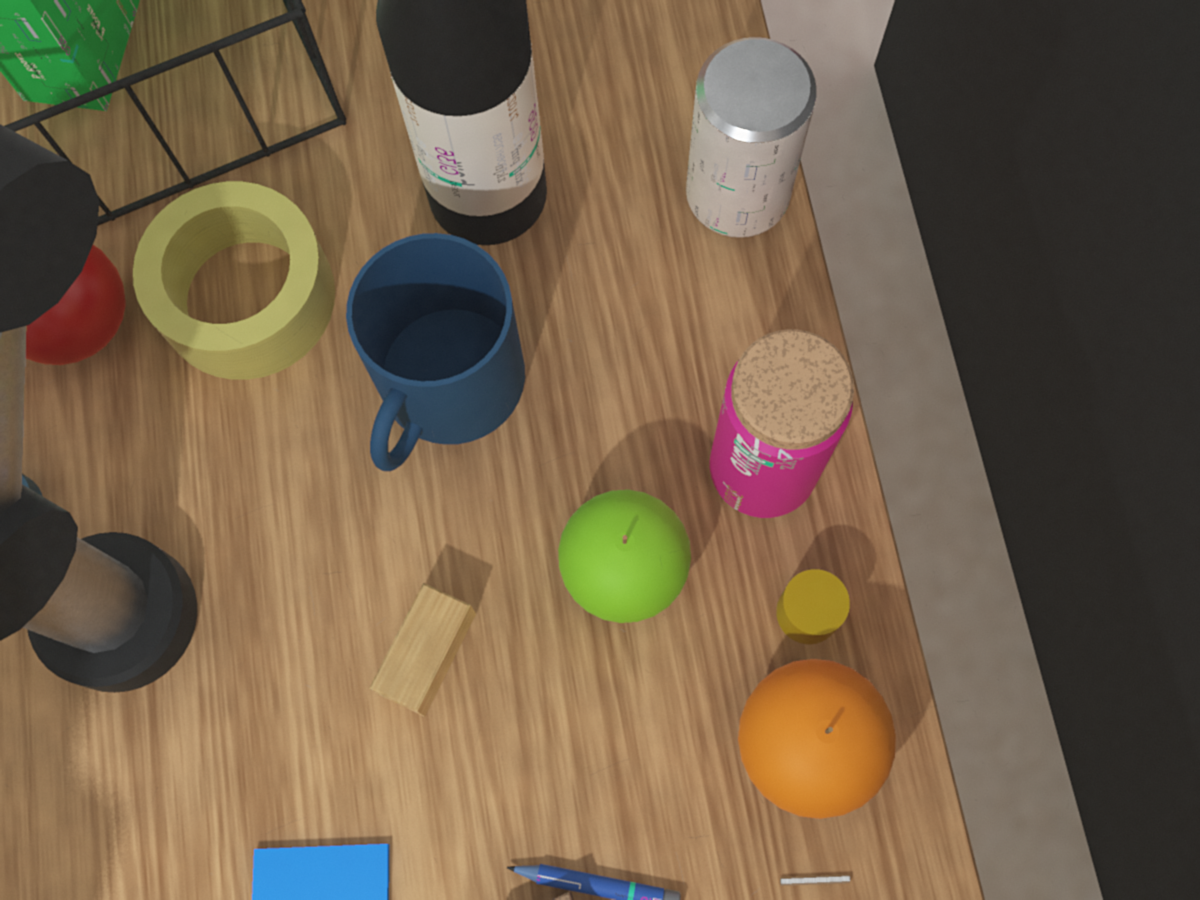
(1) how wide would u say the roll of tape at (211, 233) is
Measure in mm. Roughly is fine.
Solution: 107
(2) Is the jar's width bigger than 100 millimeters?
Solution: nope
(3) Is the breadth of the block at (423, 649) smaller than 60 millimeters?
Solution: yep
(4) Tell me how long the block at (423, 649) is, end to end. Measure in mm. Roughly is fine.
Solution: 64
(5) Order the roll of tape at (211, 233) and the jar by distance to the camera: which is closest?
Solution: jar
